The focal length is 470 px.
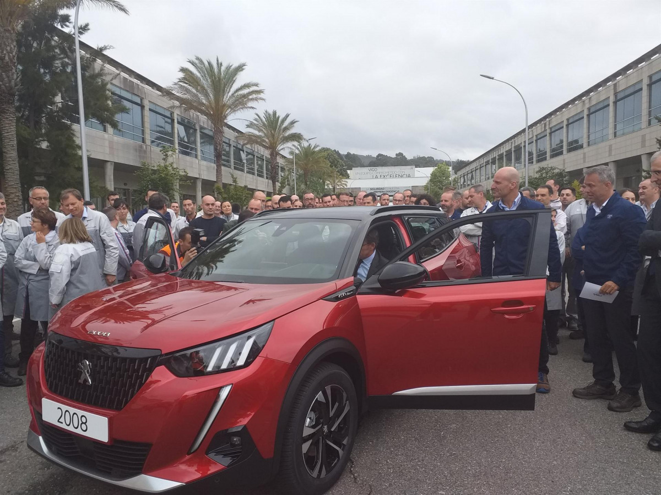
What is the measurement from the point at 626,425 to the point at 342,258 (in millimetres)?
2504

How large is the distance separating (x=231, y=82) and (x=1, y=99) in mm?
13082

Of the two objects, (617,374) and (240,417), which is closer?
(240,417)

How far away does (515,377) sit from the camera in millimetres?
2979

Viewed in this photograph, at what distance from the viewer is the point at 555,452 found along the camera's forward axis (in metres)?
3.17

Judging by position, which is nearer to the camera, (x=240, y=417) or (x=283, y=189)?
(x=240, y=417)

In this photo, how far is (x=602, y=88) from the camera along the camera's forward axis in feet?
116

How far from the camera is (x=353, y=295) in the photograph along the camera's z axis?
2883 millimetres

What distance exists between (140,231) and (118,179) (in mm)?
27644

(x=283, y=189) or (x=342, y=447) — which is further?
(x=283, y=189)

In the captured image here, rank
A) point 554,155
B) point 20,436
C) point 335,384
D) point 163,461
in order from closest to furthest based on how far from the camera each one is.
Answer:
point 163,461
point 335,384
point 20,436
point 554,155

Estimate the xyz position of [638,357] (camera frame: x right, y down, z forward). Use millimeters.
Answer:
(2330, 835, 3574)

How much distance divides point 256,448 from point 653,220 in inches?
124

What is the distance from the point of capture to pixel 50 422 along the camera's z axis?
239 cm

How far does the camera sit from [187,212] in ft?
30.6

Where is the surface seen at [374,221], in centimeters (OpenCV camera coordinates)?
(32, -19, 343)

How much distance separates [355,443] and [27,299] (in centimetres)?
386

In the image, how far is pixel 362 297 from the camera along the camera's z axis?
2.91 metres

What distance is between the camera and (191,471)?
6.79ft

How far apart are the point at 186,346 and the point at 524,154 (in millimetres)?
58336

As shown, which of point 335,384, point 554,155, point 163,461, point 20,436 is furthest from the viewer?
point 554,155

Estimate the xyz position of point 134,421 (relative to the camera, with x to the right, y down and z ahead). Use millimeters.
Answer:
(-868, 770, 2096)

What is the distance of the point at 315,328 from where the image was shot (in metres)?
2.49
